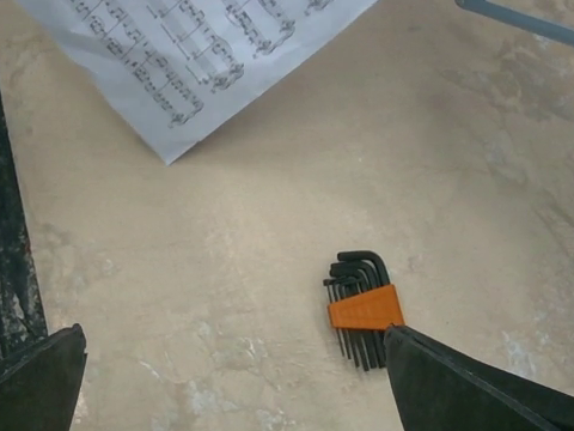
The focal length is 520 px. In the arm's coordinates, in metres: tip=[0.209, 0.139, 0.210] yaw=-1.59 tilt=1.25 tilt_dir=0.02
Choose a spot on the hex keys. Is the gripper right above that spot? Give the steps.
Hex keys: at (360, 311)
Where the gripper would land: (267, 428)
Offset right in the image ≈ 0.063 m
Offset up in the image ≈ 0.067 m
Image right, in the arm's axes = (cos(yaw), sin(yaw)) = (cos(-1.59), sin(-1.59)) = (-0.019, -1.000)
Image up, in the arm's axes = (-sin(yaw), cos(yaw)) = (1.000, -0.019)
Move = offset right × image right + offset up × image up = 0.063 × (-0.019, -1.000) + 0.067 × (1.000, -0.019) = (0.066, -0.064) m
Target = tip + move = (0.209, 0.139) + (0.066, -0.064) = (0.275, 0.075) m
Length of the move = √(0.066² + (-0.064)²) = 0.092 m
Lined up (within 0.02 m)? 0.092 ≥ 0.02, so no
